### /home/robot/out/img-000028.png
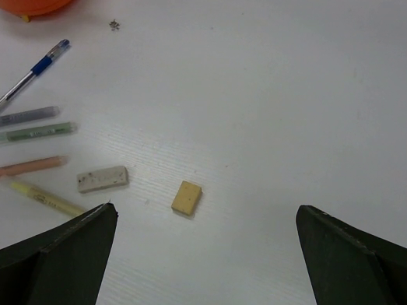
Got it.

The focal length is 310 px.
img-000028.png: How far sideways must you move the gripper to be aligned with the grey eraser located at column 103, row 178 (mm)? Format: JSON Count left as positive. {"left_mm": 111}
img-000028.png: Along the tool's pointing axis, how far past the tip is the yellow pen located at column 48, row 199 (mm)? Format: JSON {"value_mm": 107}
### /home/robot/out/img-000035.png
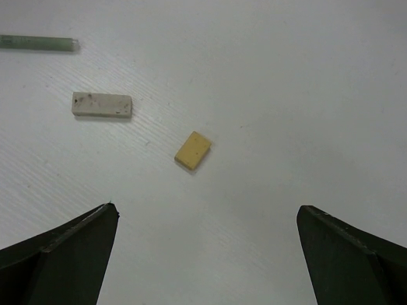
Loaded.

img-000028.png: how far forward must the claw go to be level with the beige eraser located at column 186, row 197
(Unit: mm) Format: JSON {"value_mm": 107}
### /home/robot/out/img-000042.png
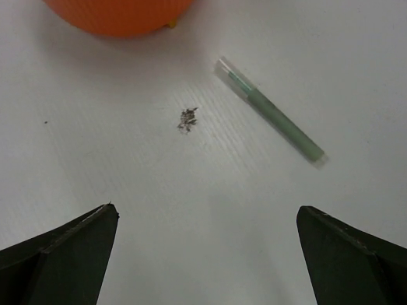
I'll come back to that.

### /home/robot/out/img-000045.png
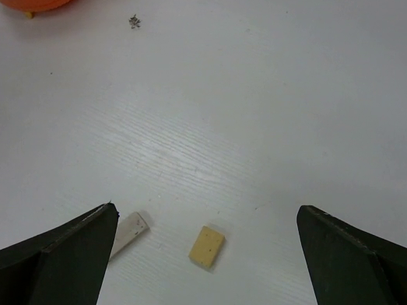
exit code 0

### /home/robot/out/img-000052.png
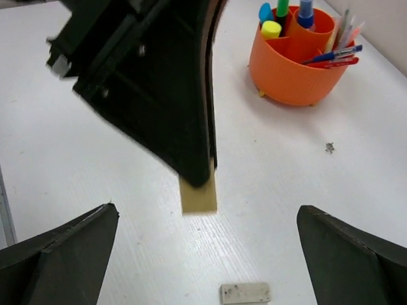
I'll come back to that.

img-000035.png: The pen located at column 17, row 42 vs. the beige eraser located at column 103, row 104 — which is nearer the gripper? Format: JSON {"value": "beige eraser"}
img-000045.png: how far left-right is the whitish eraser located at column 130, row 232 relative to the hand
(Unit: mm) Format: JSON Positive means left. {"left_mm": 70}
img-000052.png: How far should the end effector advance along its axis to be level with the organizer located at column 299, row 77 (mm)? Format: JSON {"value_mm": 299}
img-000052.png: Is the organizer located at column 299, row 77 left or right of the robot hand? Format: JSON {"value": "right"}
